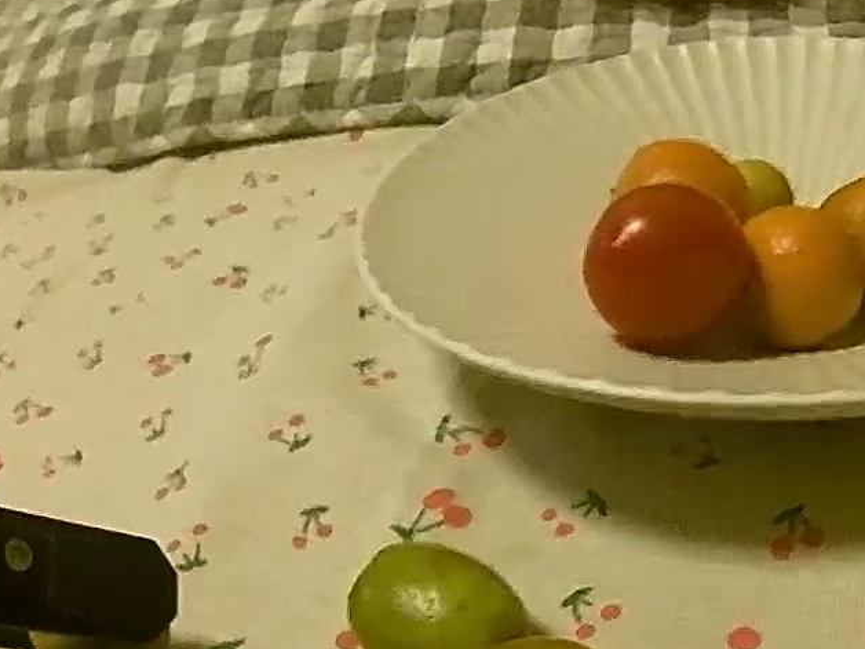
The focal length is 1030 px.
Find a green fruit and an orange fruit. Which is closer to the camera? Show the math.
Green fruit: at (431, 611), depth ≈ 17.4 cm
Orange fruit: at (806, 255), depth ≈ 22.3 cm
Depths: 17.4 < 22.3
Closer: green fruit
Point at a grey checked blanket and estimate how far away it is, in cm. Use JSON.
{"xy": [309, 7], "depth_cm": 42.5}
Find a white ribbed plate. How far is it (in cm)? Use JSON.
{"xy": [477, 230], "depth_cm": 27.3}
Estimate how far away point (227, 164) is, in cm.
42.0
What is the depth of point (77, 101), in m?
0.448
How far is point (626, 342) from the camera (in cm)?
23.4
